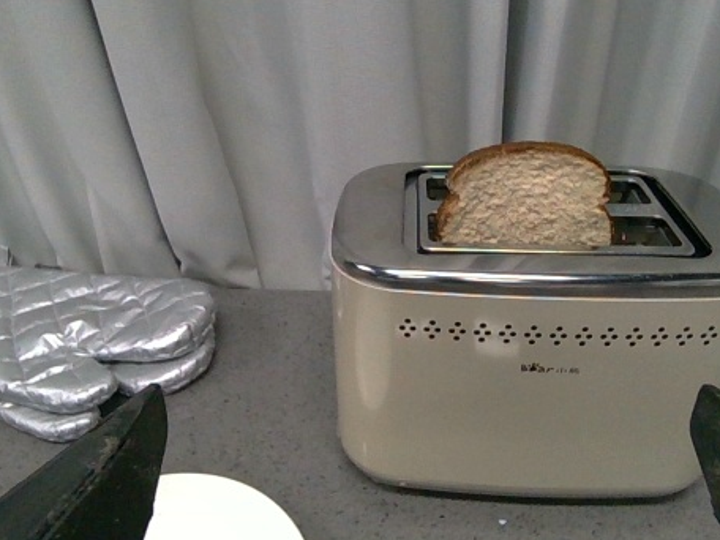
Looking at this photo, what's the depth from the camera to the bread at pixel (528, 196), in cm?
About 34.1 cm.
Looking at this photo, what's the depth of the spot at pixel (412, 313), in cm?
About 33.3 cm.
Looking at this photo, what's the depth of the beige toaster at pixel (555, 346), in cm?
About 33.7 cm.
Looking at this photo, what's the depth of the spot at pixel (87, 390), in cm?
About 46.7 cm.
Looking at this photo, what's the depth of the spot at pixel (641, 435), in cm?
About 37.1 cm.
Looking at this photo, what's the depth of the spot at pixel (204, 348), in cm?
About 52.6 cm.
